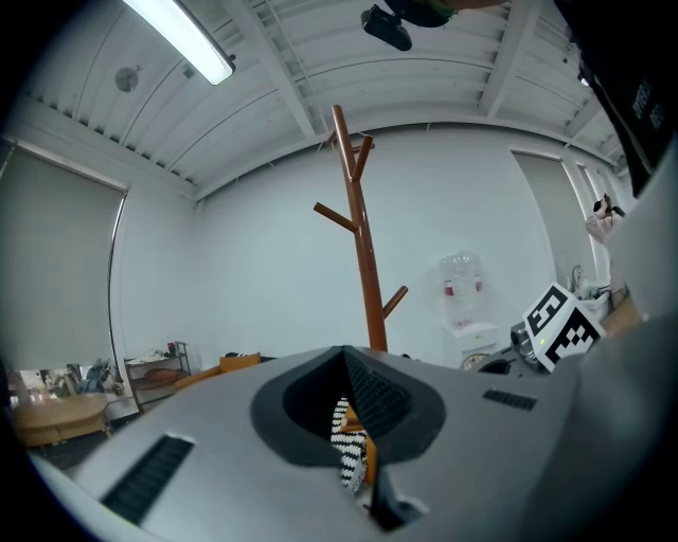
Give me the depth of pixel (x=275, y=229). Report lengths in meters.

1.460 m

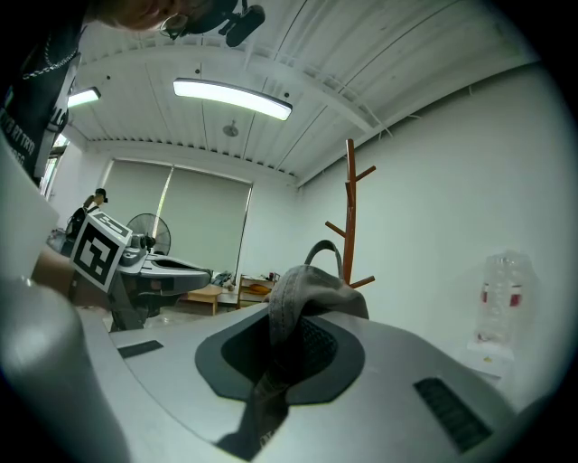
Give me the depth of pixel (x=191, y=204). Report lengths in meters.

2.225 m

